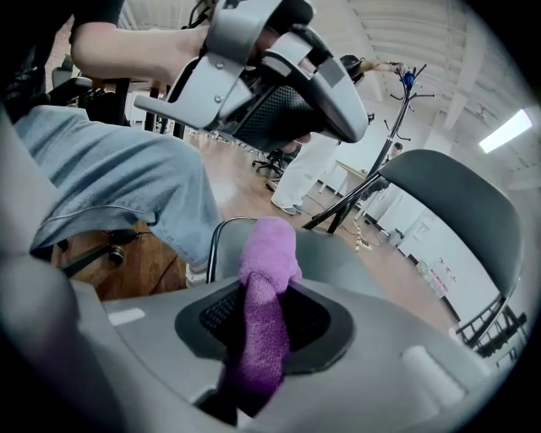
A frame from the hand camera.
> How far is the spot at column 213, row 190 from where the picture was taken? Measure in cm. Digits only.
106.7
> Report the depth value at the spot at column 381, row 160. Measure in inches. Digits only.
28.3
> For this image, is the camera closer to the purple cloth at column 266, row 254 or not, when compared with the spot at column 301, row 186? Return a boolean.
True
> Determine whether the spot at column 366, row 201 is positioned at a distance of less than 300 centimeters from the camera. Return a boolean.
True
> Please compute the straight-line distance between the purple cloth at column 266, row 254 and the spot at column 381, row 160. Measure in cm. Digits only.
112.7
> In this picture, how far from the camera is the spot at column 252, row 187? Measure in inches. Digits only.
56.4
